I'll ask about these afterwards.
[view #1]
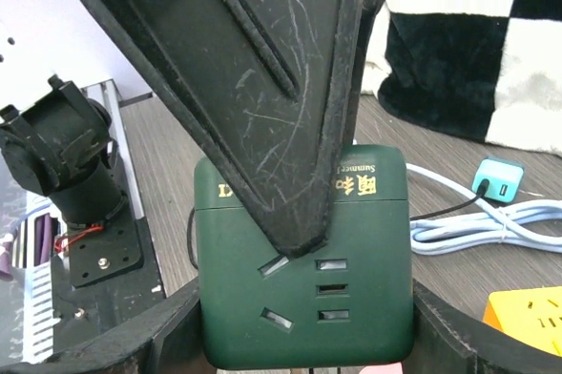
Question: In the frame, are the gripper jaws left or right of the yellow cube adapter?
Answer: left

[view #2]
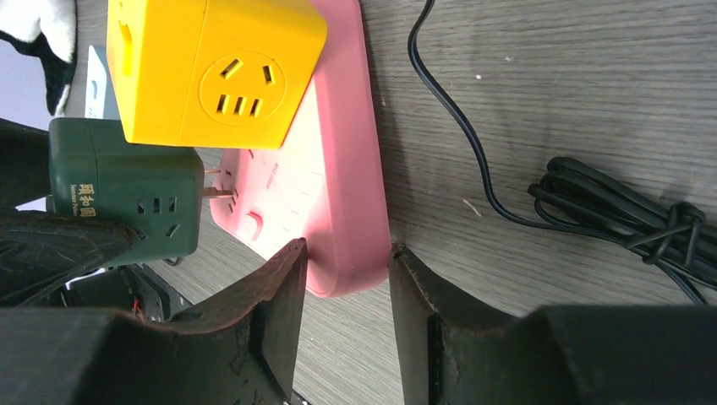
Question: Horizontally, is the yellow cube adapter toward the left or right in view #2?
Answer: left

